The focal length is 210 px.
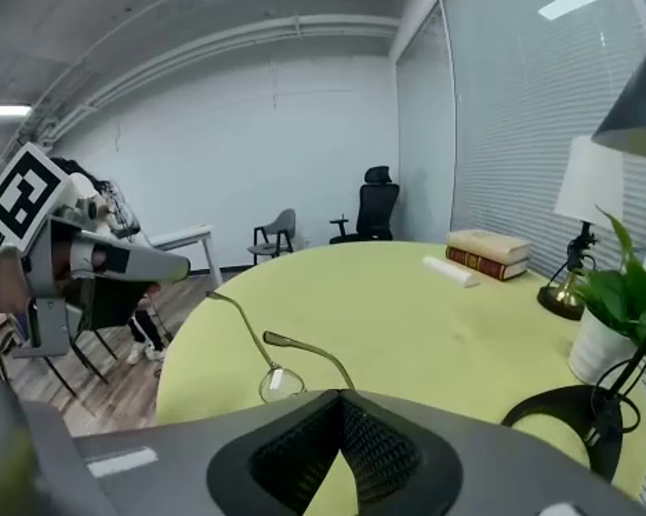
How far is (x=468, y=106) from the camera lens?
885mm

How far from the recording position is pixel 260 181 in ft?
8.179

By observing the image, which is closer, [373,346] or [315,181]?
[373,346]

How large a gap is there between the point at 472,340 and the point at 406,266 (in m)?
0.340

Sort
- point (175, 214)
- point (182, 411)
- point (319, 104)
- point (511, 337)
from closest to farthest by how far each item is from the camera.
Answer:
point (182, 411) → point (511, 337) → point (319, 104) → point (175, 214)

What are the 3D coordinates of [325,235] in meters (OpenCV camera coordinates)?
(0.025, -0.294, 2.673)

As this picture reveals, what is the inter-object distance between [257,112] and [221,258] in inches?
76.19

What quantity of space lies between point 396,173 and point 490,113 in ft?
5.371

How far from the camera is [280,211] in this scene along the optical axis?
8.522 feet

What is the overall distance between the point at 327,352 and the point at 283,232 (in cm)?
186.5

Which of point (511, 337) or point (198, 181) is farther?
point (198, 181)

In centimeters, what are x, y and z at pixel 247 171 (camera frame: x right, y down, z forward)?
(-92.9, -107.1, 245.8)

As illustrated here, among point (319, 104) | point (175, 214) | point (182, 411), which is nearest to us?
point (182, 411)

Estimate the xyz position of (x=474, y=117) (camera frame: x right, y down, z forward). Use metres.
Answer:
(0.789, -0.783, 0.861)

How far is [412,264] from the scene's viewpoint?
0.609 m

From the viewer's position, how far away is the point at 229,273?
276.0cm

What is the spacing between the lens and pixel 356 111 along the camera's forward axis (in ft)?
7.157

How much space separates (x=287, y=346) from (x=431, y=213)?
1579mm

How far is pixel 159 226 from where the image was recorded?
265.5 cm

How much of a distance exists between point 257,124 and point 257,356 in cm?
274.6

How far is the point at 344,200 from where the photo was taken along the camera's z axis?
2513mm

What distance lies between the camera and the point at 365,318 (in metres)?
0.363
